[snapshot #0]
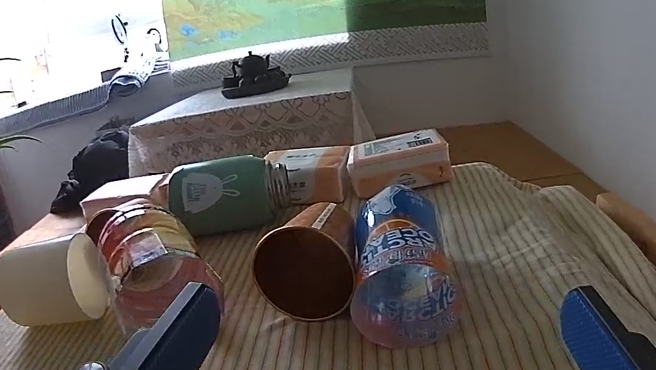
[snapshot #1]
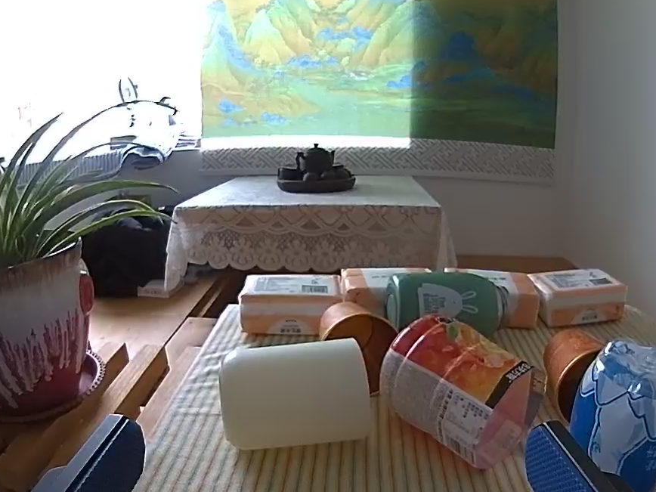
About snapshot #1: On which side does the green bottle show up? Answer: Right
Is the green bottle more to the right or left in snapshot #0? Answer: Left
